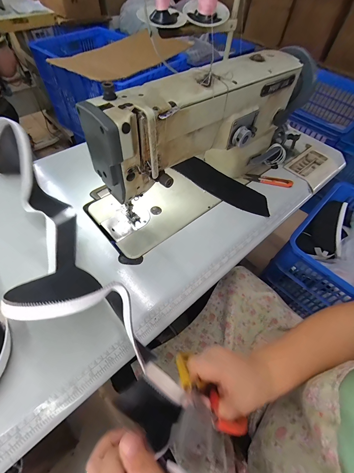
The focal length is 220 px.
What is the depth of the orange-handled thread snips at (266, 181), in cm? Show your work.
Edges: (245, 176), (292, 184)
Physical size ≈ 12.4 cm
Size in the image = sqrt((292 - 245)^2 + (184 - 176)^2) = 48 px
Distance = focal length * physical size / size in the image = 220 * 12.4 / 48 = 56.8 cm
